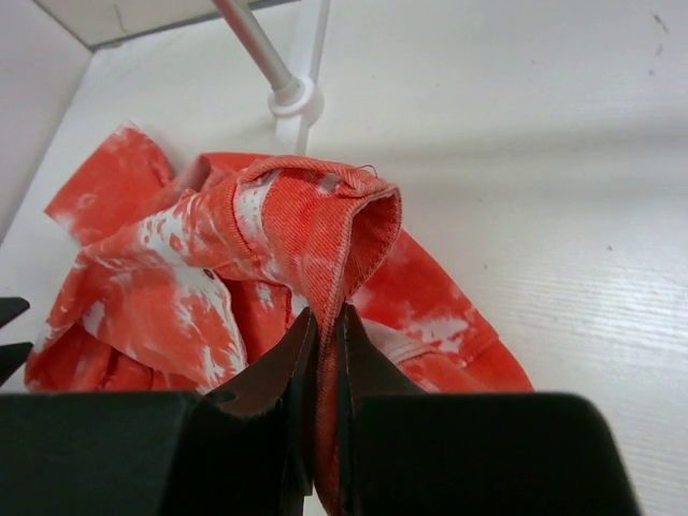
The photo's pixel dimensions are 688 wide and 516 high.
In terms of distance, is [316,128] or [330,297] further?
[316,128]

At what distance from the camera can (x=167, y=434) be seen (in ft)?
0.104

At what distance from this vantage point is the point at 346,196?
5.20 inches

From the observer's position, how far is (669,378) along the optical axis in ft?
0.856

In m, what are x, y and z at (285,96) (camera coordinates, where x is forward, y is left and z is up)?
(0.439, 0.063, 0.171)

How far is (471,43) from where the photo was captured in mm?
414

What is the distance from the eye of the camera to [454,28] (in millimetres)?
430

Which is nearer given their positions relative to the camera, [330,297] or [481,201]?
[330,297]

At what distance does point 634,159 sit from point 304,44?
358 mm

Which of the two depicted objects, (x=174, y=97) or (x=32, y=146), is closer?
(x=174, y=97)

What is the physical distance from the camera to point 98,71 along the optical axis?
720mm

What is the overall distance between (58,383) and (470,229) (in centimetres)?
40.1

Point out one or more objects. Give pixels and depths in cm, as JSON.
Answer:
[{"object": "trousers", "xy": [324, 220], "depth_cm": 13.0}]

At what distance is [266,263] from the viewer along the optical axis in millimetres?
158

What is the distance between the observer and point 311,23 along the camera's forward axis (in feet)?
1.623

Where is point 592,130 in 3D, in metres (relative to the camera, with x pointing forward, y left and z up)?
(0.335, -0.196, 0.104)

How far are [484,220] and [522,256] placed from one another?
0.141 ft
